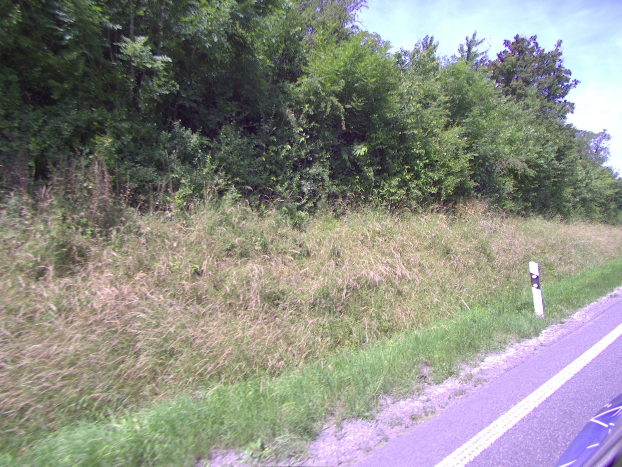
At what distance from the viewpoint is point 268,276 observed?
240 inches

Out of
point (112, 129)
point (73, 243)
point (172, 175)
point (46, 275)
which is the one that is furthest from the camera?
point (172, 175)

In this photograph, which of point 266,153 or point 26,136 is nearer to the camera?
point 26,136

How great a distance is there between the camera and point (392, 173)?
38.9ft

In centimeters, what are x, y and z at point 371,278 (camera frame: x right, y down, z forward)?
(106, 77, 684)

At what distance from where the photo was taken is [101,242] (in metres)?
5.27

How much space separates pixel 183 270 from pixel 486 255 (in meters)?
9.17

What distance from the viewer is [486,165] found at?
1636 cm

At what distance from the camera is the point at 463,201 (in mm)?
14553

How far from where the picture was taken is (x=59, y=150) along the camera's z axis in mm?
6025

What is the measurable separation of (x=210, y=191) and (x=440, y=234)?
5.16 metres

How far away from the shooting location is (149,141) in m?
7.09

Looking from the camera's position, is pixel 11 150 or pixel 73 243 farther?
pixel 11 150

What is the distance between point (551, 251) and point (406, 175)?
7.41 meters

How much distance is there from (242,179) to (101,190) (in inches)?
117

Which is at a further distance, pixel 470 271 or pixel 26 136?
pixel 470 271

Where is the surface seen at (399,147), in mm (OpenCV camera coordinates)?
(2680, -2519, 11824)

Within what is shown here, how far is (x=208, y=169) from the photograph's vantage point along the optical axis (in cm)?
729

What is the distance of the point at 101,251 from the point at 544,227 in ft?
60.1

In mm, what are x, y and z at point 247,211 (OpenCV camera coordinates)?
(-1335, -449, 8014)

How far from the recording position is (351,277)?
6307mm

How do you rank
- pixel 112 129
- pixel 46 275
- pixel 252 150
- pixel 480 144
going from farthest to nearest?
pixel 480 144, pixel 252 150, pixel 112 129, pixel 46 275

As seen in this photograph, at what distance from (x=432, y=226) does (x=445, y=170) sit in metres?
3.18
